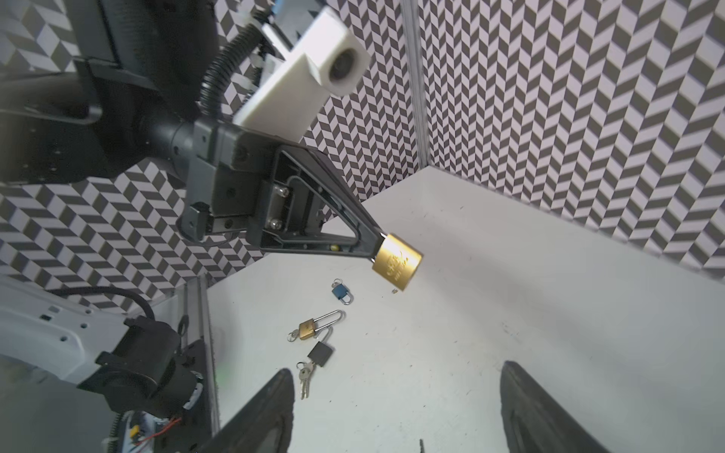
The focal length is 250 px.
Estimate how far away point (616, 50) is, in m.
0.390
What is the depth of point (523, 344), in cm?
36.9
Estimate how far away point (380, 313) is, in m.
0.456
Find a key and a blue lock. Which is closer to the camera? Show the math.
Key: pixel (308, 367), depth: about 40.2 cm
Blue lock: pixel (341, 291), depth: about 49.9 cm
Compare the depths: 40.2 < 49.9
Closer to the camera: key
